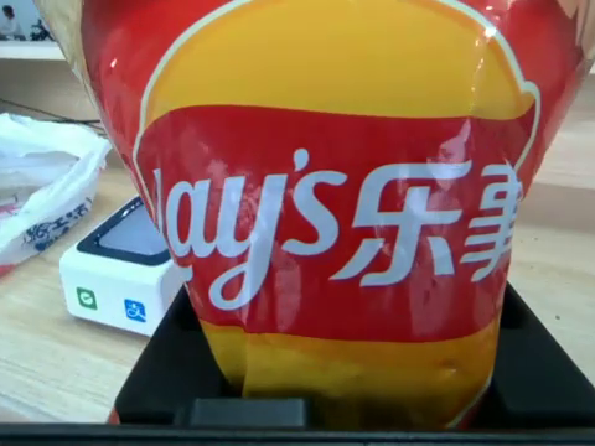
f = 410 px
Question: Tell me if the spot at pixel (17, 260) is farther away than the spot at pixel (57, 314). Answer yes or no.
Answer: yes

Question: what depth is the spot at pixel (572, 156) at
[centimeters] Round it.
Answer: ~50 cm

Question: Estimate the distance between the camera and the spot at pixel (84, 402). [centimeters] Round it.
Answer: ~27 cm

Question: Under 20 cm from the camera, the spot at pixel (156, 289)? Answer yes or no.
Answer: no

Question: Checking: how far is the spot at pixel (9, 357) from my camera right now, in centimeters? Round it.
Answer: ~31 cm

